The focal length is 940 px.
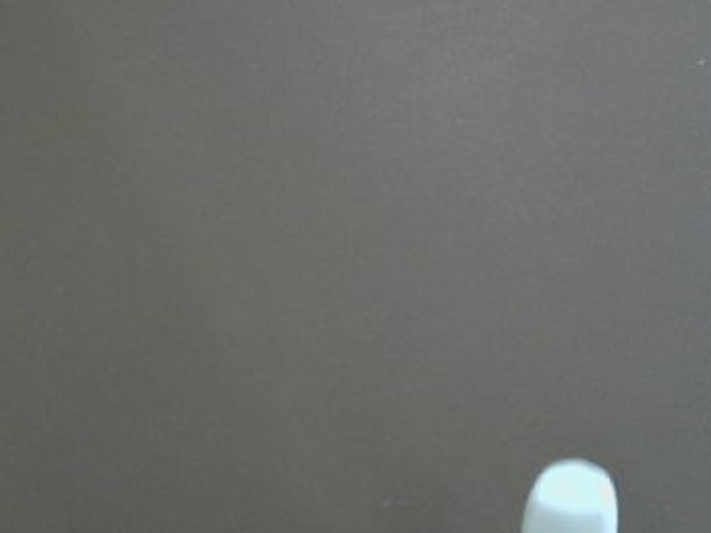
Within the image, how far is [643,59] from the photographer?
281mm

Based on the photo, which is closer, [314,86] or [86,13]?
[314,86]

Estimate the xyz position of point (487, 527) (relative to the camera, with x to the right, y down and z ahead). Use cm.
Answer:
(3.3, 6.6, 23.3)

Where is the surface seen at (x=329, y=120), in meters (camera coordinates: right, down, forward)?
(-0.008, -0.045, 0.295)

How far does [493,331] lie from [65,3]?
0.192 metres

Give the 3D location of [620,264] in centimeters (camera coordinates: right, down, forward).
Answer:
(7.4, -0.1, 25.5)

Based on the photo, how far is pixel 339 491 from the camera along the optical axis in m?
0.245

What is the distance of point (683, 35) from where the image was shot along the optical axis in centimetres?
28.1

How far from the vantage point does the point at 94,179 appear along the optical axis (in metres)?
0.304

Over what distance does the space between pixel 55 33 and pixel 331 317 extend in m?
0.147

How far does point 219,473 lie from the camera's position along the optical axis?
25.5 cm

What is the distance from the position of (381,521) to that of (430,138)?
4.52 inches

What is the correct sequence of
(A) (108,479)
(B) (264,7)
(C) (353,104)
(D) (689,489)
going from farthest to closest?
(B) (264,7), (C) (353,104), (A) (108,479), (D) (689,489)

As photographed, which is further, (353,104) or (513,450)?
(353,104)

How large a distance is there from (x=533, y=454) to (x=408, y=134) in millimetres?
106

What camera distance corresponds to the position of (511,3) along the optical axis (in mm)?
300

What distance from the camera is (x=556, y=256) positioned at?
260mm

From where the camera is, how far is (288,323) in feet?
0.882

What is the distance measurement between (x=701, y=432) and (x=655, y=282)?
0.142 ft

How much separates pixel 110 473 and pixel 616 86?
0.184m

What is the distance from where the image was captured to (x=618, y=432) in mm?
236

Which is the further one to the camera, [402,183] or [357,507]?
[402,183]

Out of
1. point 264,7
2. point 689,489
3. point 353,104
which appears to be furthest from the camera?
point 264,7
